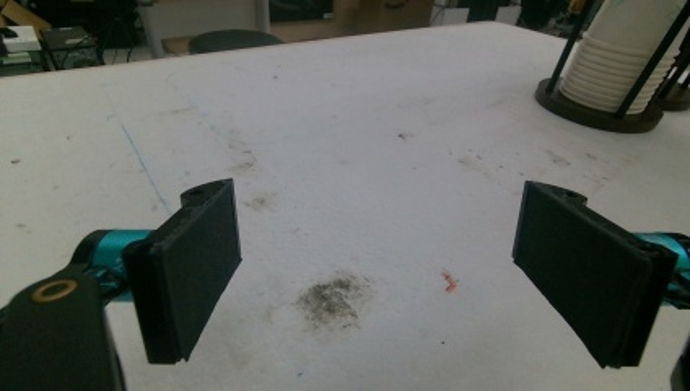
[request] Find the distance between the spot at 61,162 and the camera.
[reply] About 215 millimetres.
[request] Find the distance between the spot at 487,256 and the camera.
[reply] About 177 millimetres.
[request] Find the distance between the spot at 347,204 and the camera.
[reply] About 202 millimetres.
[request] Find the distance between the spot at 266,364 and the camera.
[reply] About 127 millimetres.
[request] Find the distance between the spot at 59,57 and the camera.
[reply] About 1274 millimetres.
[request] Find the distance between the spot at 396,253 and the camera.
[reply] About 175 millimetres.
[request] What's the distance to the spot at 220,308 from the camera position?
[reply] About 143 millimetres.
